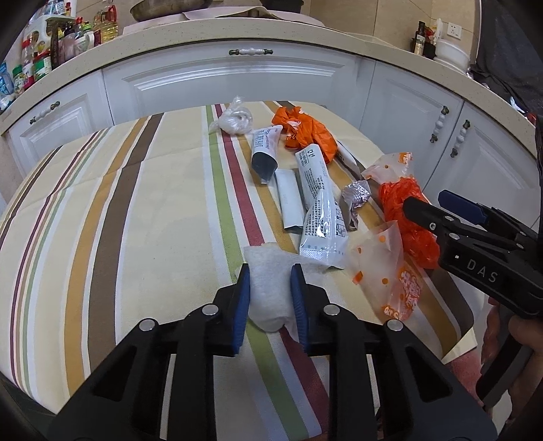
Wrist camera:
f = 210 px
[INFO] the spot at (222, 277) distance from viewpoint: 14.1 cm
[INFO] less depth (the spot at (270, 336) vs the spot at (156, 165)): The spot at (270, 336)
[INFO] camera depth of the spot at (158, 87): 39.3 cm
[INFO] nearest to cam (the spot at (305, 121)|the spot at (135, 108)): The spot at (305, 121)
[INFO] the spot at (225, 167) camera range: 22.8 cm
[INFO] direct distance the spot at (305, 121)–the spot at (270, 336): 22.5 cm
